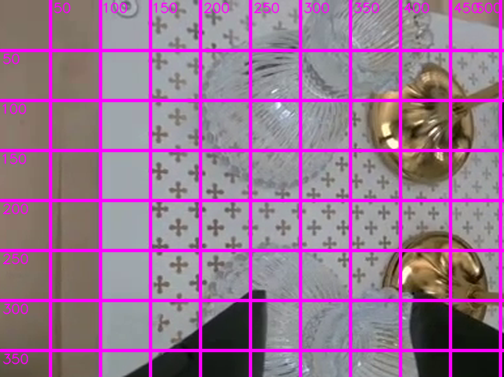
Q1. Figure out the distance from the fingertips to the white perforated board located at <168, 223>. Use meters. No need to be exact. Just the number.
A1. 0.10

